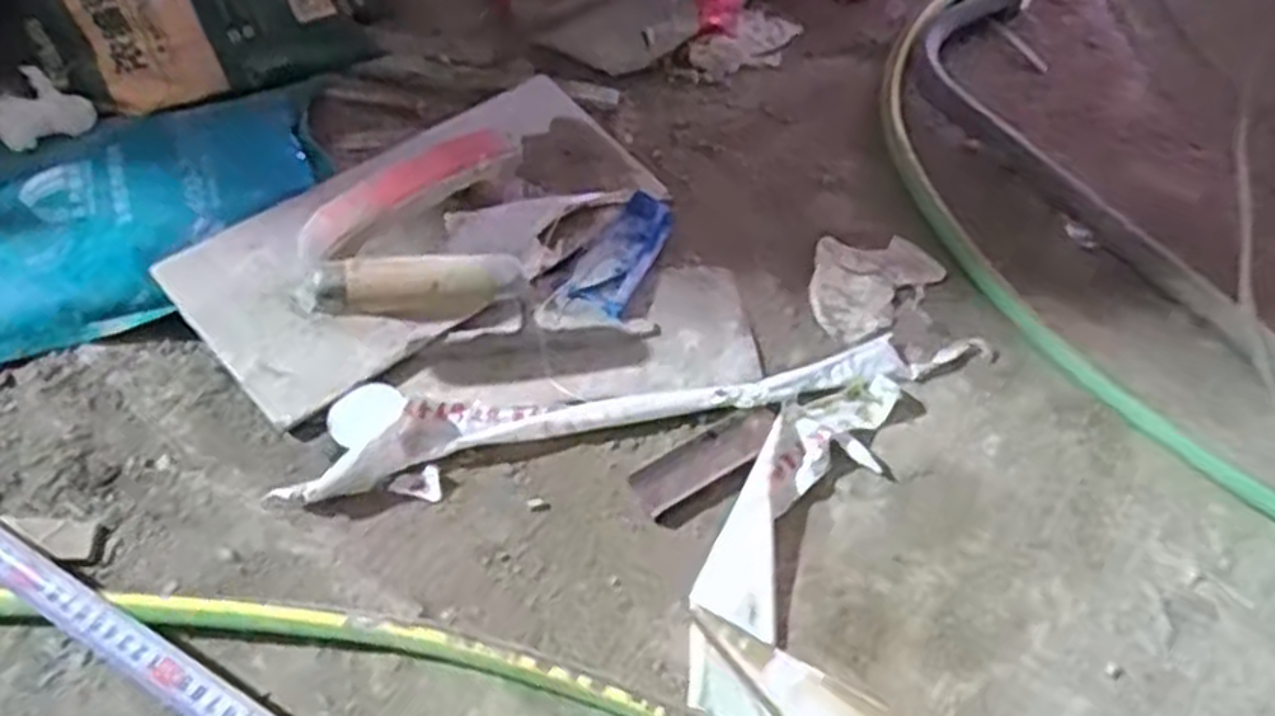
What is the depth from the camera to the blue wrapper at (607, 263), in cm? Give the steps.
Edges: (662, 200), (580, 313)
Physical size parallel to the image plane ≈ 9.8 cm
Size in pixels = sqrt((662 - 580)^2 + (313 - 200)^2) = 140 px
Focal length ≈ 980 px
Distance from the camera = focal length * physical size / size in pixels = 980 * 9.8 / 140 = 68.6 cm
